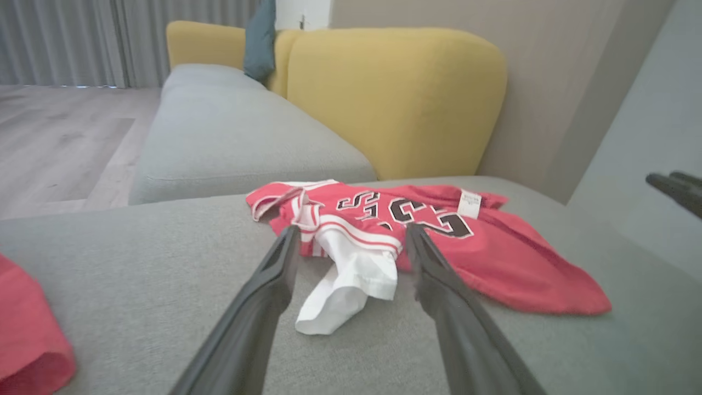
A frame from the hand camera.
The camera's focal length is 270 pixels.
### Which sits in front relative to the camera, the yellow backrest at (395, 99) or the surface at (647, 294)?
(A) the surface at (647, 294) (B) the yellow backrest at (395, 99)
(A) the surface at (647, 294)

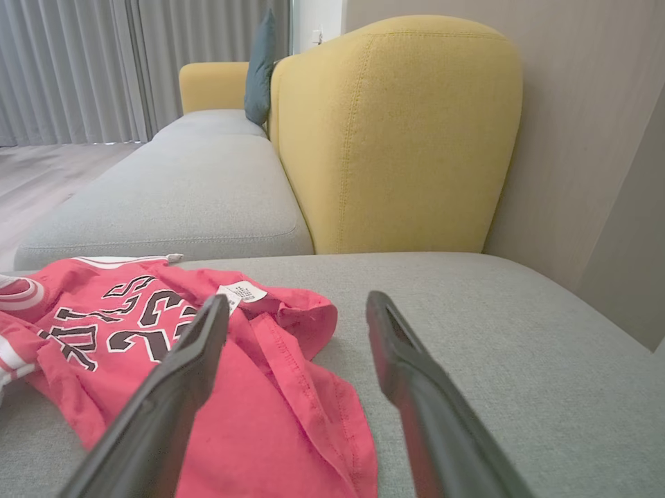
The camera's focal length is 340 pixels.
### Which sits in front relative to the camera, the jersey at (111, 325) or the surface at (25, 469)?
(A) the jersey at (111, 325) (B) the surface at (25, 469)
(B) the surface at (25, 469)

